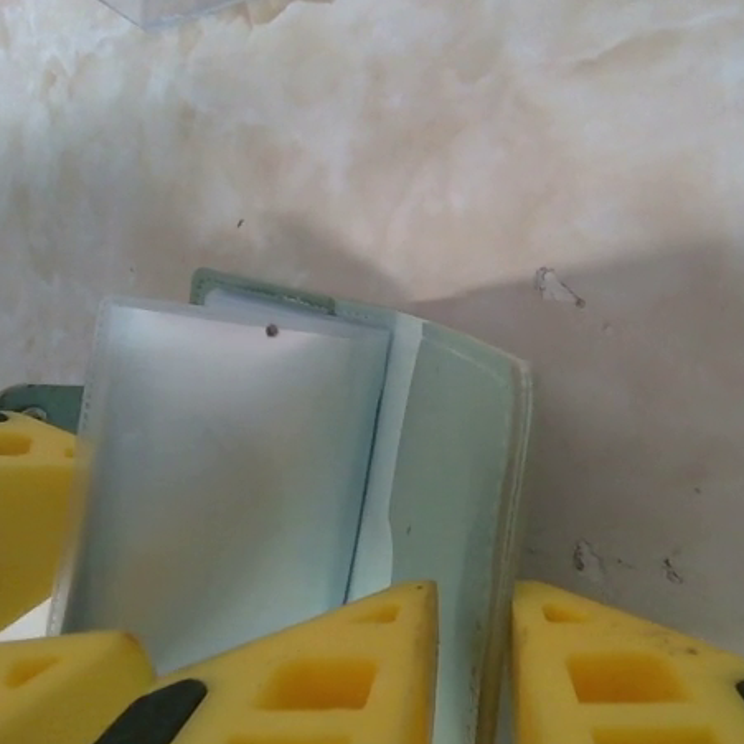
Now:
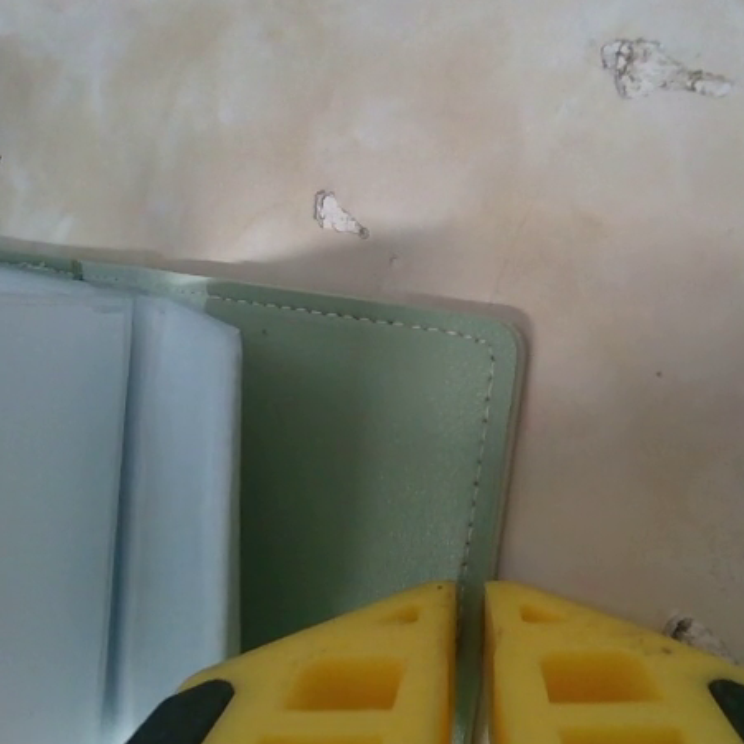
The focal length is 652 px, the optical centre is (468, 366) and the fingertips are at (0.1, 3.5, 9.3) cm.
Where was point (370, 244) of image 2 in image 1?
[585, 313]
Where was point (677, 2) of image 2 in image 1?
out of view
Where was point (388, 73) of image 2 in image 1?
[609, 179]
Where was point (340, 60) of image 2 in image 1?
[566, 166]
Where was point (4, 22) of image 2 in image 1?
[255, 115]
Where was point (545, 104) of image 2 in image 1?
out of view
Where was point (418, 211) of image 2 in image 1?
[631, 290]
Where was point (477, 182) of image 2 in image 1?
[685, 270]
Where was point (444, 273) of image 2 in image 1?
[653, 340]
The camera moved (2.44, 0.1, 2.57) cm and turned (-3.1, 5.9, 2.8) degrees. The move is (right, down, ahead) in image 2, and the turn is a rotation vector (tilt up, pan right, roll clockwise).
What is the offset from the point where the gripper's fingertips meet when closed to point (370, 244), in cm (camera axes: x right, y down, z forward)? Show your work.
In image 1: (585, 313)
Lens distortion: small
With the camera's turn undone = (585, 313) rotated by (3.1, -5.9, -2.8) degrees = (514, 274)
Parallax in x = 514 - 370 = 144 px
Pixels from centre = 514 - 468 = 46 px
Depth = (focal length × move right - pixels from centre × move ahead) / parallax = (652 × 2.44 - 46 × 2.57) / 144 = (1590.88 - 118.22) / 144 = 1472.66 / 144 = 10.2 cm
Right of the camera = (x - centre x) × depth / focal length = (370 - 468) × 10.2 / 652 = -1.5 cm
Down from the camera = (y - centre y) × depth / focal length = (244 - 366) × 10.2 / 652 = -1.9 cm
Offset = (right, down, depth) - fingertips = (-1.5, -1.9, 10.2) - (0.1, 3.5, 9.3) = (-1.6, -5.4, 0.9) cm
If I closed now, would that point be between the fingertips? no
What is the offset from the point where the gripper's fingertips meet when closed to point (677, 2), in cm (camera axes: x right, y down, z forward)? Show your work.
In image 1: out of view, so can't triangulate
Estimated depth ≈ 7.8 cm
Right of the camera = (x - centre x) × depth / focal length = (677 - 468) × 7.8 / 652 = 2.5 cm
Down from the camera = (y - centre y) × depth / focal length = (2 - 366) × 7.8 / 652 = -4.4 cm
Offset = (right, down, depth) - fingertips = (2.5, -4.4, 7.8) - (0.1, 3.5, 9.3) = (2.4, -7.9, -1.5) cm
If I closed now, would that point be between the fingertips? no
